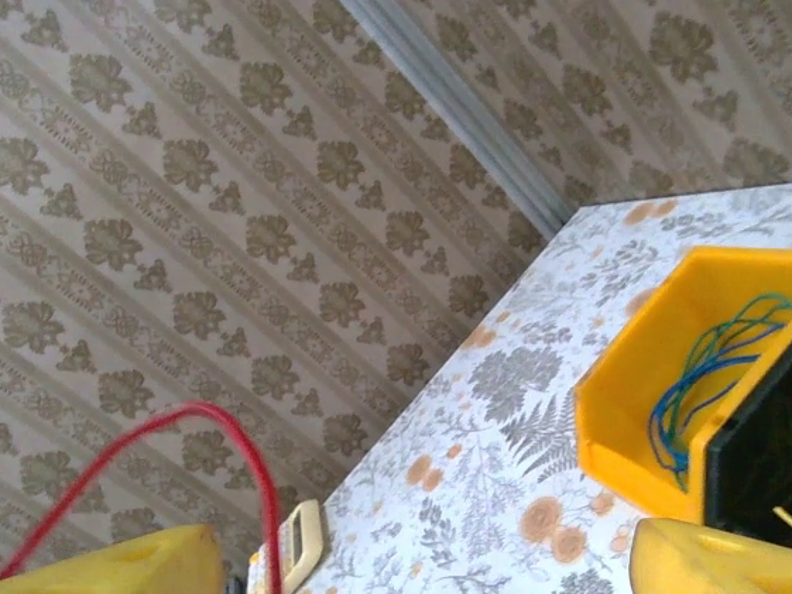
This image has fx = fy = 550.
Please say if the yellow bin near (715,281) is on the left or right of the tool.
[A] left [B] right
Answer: [B]
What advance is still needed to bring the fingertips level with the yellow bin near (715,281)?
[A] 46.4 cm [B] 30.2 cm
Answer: [B]
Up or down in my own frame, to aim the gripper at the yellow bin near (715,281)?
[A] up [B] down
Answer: [B]
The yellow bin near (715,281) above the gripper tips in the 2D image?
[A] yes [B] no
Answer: [A]
